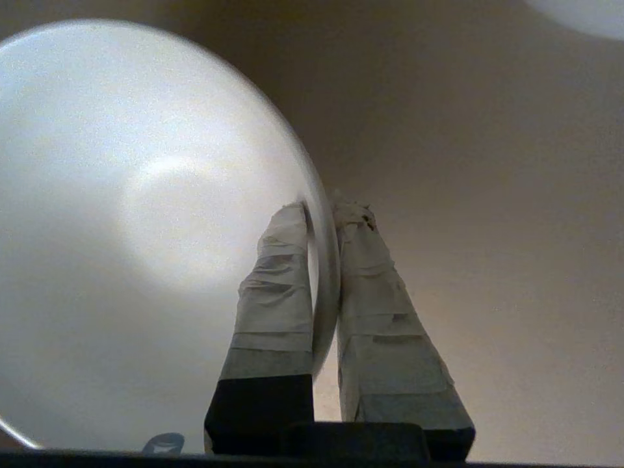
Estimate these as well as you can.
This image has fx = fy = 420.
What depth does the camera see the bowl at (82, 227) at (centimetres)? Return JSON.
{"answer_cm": 19.1}
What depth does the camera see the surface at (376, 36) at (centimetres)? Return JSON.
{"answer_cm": 19.5}
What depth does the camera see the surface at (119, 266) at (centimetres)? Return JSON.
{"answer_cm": 20.0}
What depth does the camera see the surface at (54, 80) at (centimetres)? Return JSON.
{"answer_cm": 15.0}
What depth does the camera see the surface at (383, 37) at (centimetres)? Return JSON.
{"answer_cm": 19.6}
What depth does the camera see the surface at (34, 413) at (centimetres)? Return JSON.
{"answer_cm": 16.1}
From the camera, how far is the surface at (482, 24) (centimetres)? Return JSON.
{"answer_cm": 19.7}
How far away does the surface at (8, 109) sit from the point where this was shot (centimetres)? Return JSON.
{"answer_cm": 15.1}
